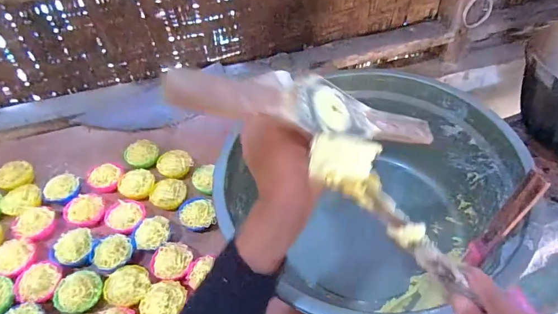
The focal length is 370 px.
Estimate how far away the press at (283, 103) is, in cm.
31.5
